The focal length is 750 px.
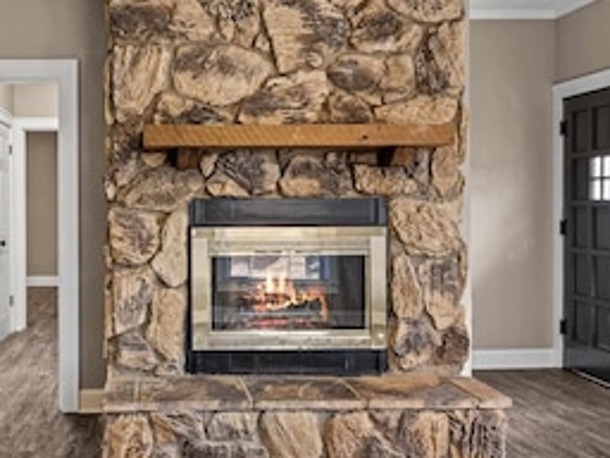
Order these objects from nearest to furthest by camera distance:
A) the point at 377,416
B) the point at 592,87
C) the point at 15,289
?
the point at 377,416 → the point at 592,87 → the point at 15,289

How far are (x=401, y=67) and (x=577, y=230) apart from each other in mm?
2307

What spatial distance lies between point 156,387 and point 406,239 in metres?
1.50

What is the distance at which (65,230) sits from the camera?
414 cm

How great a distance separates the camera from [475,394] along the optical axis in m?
3.72

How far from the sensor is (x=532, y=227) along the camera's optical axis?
229 inches

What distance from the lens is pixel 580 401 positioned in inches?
196

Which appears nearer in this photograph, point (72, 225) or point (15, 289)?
point (72, 225)

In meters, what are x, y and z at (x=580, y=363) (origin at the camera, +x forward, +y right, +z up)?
(5.67, 1.85, -0.93)

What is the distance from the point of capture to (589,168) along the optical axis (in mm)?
5520

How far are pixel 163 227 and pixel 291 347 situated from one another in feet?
2.98

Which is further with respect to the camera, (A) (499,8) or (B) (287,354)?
(A) (499,8)

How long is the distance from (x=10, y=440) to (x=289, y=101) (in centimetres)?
228

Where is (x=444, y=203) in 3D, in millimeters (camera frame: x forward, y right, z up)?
(4079, 690, 132)

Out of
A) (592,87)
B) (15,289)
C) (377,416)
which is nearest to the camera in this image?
(377,416)

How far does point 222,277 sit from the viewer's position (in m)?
3.89

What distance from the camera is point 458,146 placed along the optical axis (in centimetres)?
411

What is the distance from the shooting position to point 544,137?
5823 mm

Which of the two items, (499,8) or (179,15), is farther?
(499,8)

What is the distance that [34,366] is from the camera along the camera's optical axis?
17.9 ft

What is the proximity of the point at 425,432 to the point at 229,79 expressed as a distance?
193cm

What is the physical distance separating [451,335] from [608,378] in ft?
5.84

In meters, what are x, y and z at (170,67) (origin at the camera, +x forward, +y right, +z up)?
(3.76, -0.69, 0.82)
